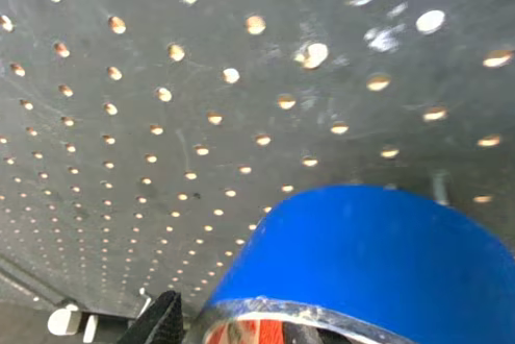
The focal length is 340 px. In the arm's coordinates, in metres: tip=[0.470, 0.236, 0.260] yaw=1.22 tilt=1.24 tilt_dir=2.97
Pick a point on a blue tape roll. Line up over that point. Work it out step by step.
Blue tape roll: at (379, 260)
Going straight down, the gripper lands at: (232, 295)
Gap right in the image ≈ 0.042 m
Gap up in the image ≈ -0.003 m
Image right, in the arm's axes = (cos(yaw), sin(yaw)) = (cos(1.22), sin(1.22)) = (0.344, 0.939)
Image up, in the arm's axes = (-sin(yaw), cos(yaw)) = (-0.939, 0.344)
Move = gap right × image right + gap up × image up = 0.042 × (0.344, 0.939) + (-0.003) × (-0.939, 0.344) = (0.017, 0.038) m
Target = tip + move = (0.470, 0.236) + (0.017, 0.038) = (0.487, 0.274) m
Distance to move = √(0.017² + 0.038²) = 0.042 m
Lined up to begin with (within 0.02 m)? 0.042 ≥ 0.02, so no
